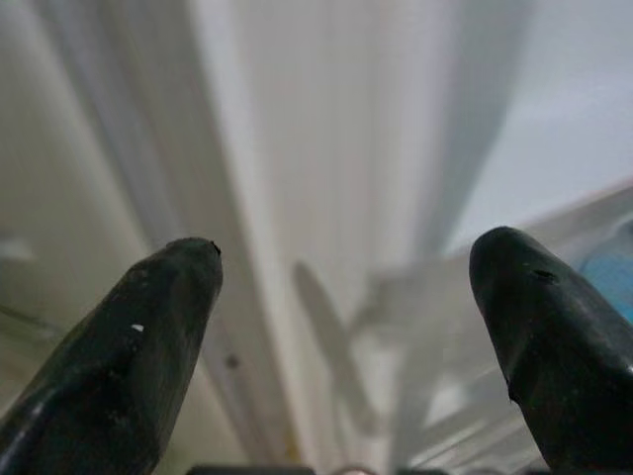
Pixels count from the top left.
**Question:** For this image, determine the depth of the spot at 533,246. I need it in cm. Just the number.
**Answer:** 8.5

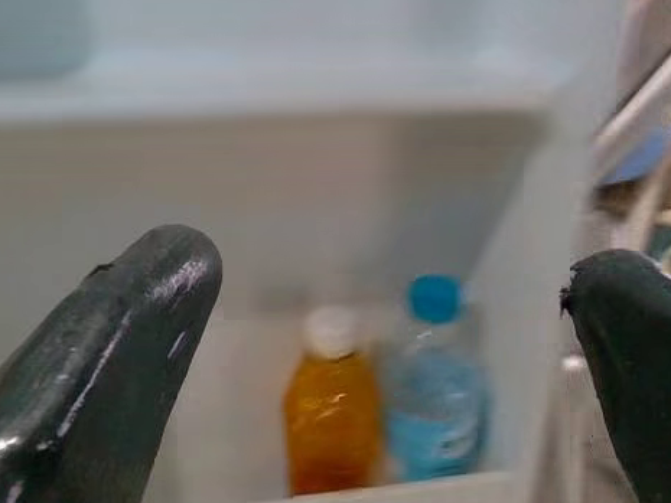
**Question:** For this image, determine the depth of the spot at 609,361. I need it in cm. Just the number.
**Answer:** 8.8

